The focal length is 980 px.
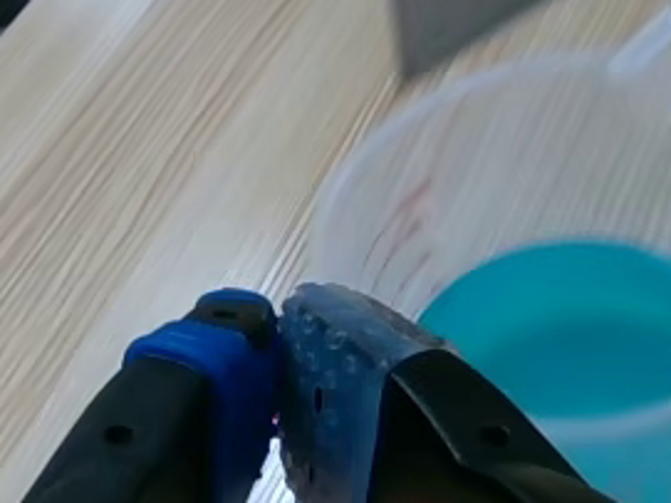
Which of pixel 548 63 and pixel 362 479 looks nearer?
pixel 362 479

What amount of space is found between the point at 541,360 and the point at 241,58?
19.7 cm

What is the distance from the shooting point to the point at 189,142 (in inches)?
14.31

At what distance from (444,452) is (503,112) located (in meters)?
0.144

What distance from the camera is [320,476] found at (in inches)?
4.61

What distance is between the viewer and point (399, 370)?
0.101 metres

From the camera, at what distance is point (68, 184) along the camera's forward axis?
366mm

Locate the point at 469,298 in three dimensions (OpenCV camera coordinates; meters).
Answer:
(0.032, 0.012, 0.249)

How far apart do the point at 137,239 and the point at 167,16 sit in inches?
5.07

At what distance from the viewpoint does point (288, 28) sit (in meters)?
0.393

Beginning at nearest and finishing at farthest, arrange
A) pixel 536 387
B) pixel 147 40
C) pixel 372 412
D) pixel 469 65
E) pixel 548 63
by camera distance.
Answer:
pixel 372 412 < pixel 548 63 < pixel 536 387 < pixel 469 65 < pixel 147 40

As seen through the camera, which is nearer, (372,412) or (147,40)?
(372,412)

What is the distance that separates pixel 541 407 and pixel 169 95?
21.2 cm

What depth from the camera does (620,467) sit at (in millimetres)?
176

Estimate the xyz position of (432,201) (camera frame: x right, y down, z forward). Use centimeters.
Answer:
(2.2, -1.1, 23.2)

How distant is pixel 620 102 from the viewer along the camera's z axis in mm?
217

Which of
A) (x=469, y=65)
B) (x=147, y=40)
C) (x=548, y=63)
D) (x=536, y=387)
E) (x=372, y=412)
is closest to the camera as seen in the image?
(x=372, y=412)

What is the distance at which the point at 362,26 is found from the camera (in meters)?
0.380

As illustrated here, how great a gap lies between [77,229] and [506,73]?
0.614 ft

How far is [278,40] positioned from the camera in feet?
1.274

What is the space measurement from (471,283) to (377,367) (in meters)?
0.150

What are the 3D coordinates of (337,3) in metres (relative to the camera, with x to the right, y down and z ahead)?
(0.000, -0.098, 0.393)
